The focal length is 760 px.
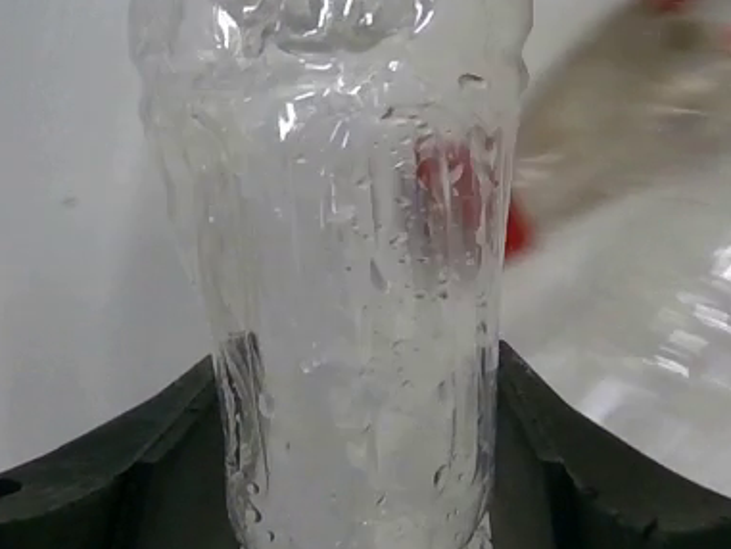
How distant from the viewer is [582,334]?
0.251 metres

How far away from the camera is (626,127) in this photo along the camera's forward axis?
8.30 inches

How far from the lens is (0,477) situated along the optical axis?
0.084m

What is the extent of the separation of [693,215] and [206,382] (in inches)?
7.57

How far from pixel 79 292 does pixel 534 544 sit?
0.176 meters

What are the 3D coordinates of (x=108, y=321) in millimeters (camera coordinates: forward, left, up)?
(227, 76, -14)

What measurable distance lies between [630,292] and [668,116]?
6.6cm

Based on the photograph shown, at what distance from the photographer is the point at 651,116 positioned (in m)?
0.210

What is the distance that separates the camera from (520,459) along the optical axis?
0.306ft

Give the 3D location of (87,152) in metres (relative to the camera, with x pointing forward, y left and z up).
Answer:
(0.218, 0.079, 0.035)

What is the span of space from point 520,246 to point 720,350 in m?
0.086

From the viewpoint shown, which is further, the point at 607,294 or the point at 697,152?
the point at 607,294

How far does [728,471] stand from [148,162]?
22.7cm

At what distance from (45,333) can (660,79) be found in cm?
19.5

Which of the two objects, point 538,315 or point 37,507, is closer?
point 37,507

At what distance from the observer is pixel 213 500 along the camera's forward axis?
110 mm

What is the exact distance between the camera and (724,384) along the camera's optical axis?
0.262 m

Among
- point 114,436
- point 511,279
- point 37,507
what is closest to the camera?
point 37,507

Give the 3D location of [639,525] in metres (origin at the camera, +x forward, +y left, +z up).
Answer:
(0.059, -0.022, -0.020)

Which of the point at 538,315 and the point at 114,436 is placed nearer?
the point at 114,436

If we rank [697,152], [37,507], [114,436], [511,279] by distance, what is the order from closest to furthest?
[37,507] → [114,436] → [697,152] → [511,279]

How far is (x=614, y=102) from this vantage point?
0.214 m

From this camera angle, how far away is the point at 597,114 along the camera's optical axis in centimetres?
21.5
